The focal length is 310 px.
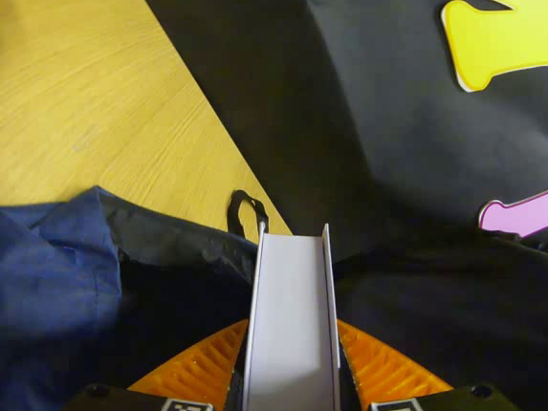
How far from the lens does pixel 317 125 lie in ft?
1.355

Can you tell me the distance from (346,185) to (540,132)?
0.367 metres

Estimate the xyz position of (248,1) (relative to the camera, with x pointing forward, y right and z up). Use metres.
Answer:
(0.286, -0.037, 0.278)

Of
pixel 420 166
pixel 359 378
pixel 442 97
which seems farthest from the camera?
pixel 420 166

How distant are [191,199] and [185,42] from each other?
0.787ft

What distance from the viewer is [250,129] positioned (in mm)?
436

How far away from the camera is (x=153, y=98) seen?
0.972 ft

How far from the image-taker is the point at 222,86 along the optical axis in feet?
1.270

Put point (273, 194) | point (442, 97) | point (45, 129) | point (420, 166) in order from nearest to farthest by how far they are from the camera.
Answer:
point (45, 129)
point (442, 97)
point (420, 166)
point (273, 194)

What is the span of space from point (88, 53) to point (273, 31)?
220 mm

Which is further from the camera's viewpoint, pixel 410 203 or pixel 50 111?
pixel 410 203

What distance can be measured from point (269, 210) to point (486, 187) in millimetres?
379

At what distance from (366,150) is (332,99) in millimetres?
103

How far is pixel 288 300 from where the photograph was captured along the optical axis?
13.1 centimetres

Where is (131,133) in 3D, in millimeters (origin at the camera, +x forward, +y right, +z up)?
(259, -137, 77)

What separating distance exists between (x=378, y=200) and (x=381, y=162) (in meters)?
0.084

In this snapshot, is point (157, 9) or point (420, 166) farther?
point (420, 166)

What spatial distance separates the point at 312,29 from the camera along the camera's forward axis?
308 millimetres

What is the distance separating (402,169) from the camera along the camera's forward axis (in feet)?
1.431

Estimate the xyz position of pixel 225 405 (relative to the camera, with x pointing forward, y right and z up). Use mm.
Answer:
(75, -17, -71)

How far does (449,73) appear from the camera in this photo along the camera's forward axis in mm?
322

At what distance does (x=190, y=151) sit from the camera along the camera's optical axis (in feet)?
1.144
